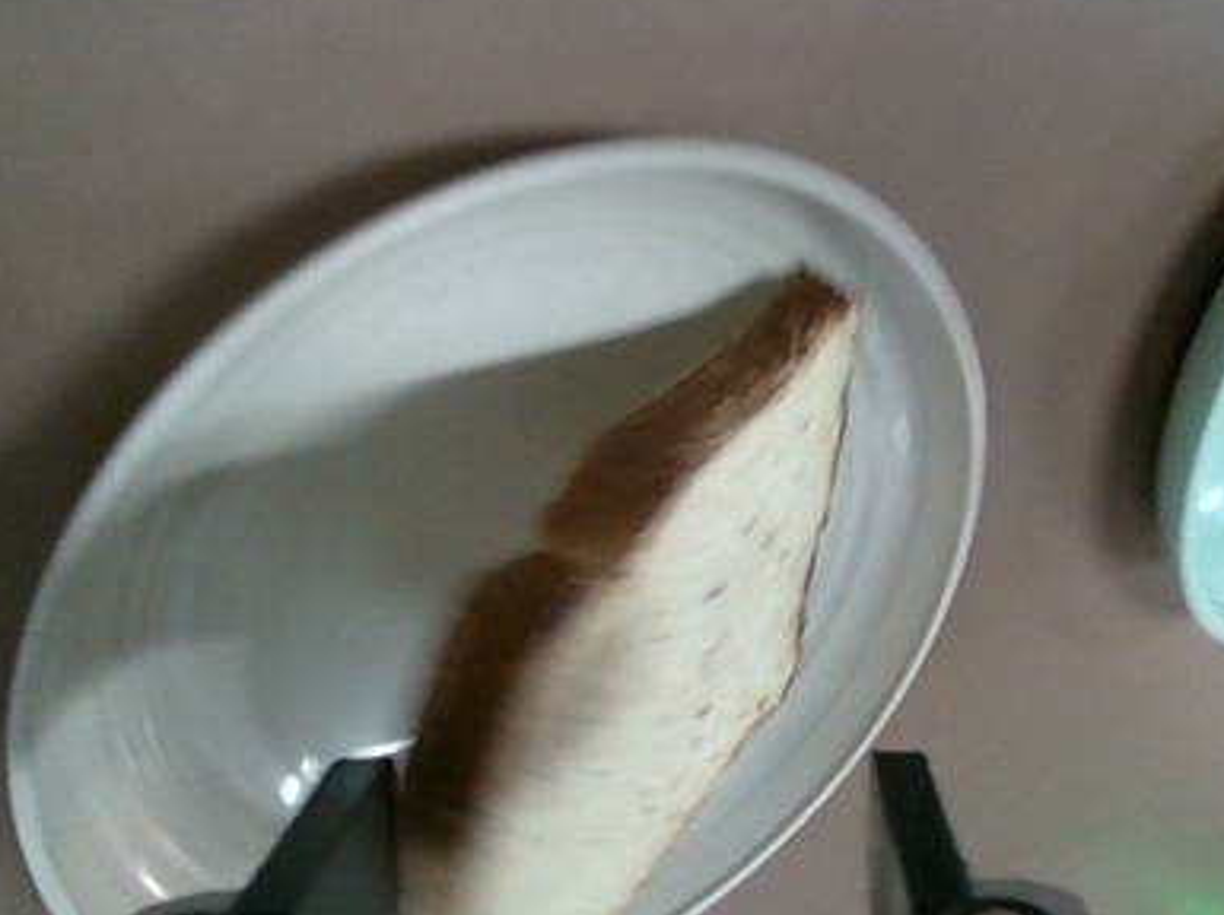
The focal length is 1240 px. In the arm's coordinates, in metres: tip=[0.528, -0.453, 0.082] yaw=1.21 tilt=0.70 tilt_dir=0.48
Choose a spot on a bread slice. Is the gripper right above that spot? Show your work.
Bread slice: pixel (656, 656)
Going straight down, the gripper lands at: (610, 778)
Offset right in the image ≈ 0.010 m
Offset up in the image ≈ 0.012 m
Image right, in the arm's axes = (cos(yaw), sin(yaw)) = (cos(1.21), sin(1.21)) = (0.353, 0.936)
Image up, in the arm's axes = (-sin(yaw), cos(yaw)) = (-0.936, 0.353)
Move = offset right · image right + offset up · image up = 0.010 · (0.353, 0.936) + 0.012 · (-0.936, 0.353) = (-0.008, 0.014) m
Goal = tip + move = (0.528, -0.453) + (-0.008, 0.014) = (0.520, -0.439) m
Length of the move = √((-0.008)² + 0.014²) = 0.016 m
Lined up (within 0.02 m)? 0.016 < 0.02, so yes
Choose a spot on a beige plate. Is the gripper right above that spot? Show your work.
Beige plate: pixel (294, 525)
Going straight down, the gripper lands at: (610, 778)
Offset right in the image ≈ -0.021 m
Offset up in the image ≈ 0.003 m
Image right, in the arm's axes = (cos(yaw), sin(yaw)) = (cos(1.21), sin(1.21)) = (0.353, 0.936)
Image up, in the arm's axes = (-sin(yaw), cos(yaw)) = (-0.936, 0.353)
Move = offset right · image right + offset up · image up = -0.021 · (0.353, 0.936) + 0.003 · (-0.936, 0.353) = (-0.010, -0.019) m
Goal = tip + move = (0.528, -0.453) + (-0.010, -0.019) = (0.518, -0.472) m
Length of the move = √((-0.010)² + (-0.019)²) = 0.021 m
Lined up (within 0.02 m)? 0.021 ≥ 0.02, so no
